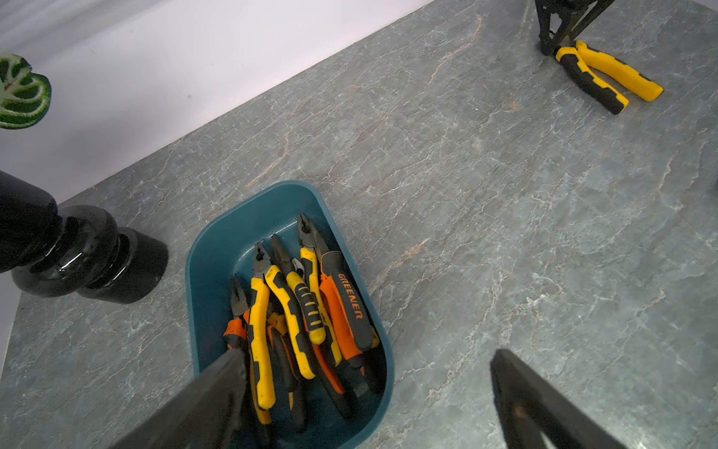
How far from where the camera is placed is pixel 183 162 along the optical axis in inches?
17.96

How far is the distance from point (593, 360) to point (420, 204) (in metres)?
0.210

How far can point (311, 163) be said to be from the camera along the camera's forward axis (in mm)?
388

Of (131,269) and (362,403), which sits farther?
(131,269)

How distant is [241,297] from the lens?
0.948 ft

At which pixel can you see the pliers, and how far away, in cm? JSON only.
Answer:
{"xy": [289, 311], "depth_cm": 23.9}

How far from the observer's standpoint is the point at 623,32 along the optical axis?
0.364m

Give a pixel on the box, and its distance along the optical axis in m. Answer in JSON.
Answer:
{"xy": [217, 272], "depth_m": 0.302}

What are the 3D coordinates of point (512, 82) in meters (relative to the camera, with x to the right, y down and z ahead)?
(0.219, -0.189, 0.368)

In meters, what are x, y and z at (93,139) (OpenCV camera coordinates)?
(-0.494, -0.141, 0.461)

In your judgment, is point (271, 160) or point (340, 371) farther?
point (271, 160)

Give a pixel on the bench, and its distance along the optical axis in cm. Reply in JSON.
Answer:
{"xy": [504, 232], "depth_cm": 28.0}

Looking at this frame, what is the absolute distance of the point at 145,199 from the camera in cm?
43.7

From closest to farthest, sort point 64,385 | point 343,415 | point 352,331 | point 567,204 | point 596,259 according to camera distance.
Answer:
point 352,331
point 343,415
point 596,259
point 567,204
point 64,385

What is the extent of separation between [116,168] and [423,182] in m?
0.605

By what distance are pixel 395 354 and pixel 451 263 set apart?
108mm

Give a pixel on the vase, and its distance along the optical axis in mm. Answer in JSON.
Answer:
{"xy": [89, 260], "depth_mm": 282}

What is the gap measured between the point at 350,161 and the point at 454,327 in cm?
24.5

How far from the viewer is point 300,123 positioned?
43.2 centimetres

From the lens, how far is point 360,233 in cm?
31.9

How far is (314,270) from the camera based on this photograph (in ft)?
0.908
